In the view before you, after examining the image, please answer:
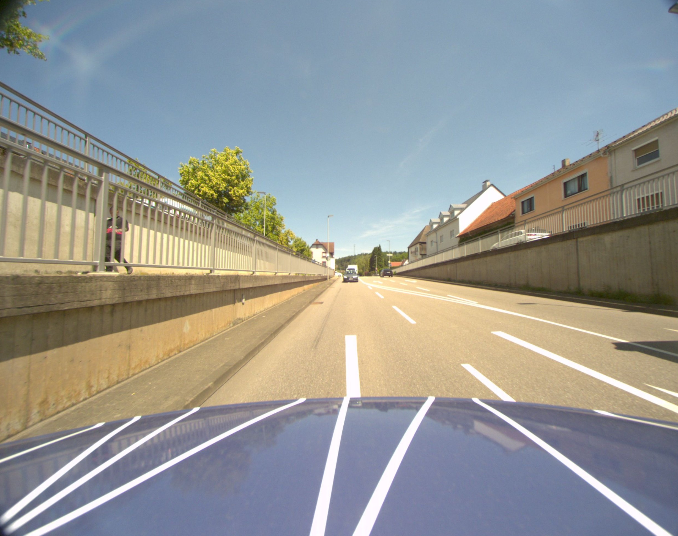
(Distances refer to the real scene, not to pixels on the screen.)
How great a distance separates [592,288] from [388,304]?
807cm

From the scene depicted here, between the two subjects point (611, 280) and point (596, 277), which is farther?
point (596, 277)

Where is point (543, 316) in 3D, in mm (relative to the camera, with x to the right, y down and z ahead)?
(6504, 1550, 7715)

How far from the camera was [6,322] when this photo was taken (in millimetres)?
2098

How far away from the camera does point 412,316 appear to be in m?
8.41

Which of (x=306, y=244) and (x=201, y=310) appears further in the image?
(x=306, y=244)

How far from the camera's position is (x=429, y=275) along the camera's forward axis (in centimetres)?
2987

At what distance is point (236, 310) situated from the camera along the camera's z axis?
645 centimetres

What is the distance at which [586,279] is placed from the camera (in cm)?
993

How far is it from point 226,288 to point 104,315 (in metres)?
2.83

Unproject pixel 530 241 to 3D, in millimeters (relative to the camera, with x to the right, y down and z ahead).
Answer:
(11722, -1629, 14911)

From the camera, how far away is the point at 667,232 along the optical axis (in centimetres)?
734

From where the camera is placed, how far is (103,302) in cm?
290

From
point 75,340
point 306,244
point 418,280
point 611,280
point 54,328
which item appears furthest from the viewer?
point 306,244

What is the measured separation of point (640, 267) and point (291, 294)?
13.3 meters

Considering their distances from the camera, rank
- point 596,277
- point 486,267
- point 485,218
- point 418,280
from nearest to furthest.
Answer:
point 596,277 < point 486,267 < point 418,280 < point 485,218

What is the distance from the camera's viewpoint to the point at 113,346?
310 cm

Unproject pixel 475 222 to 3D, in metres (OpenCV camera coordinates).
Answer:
(19.26, -6.33, 34.75)

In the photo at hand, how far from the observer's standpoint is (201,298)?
15.7ft

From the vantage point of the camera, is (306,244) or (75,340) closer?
(75,340)

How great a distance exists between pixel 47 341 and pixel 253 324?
478 cm

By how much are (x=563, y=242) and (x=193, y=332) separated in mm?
14410

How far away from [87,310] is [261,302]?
18.2ft
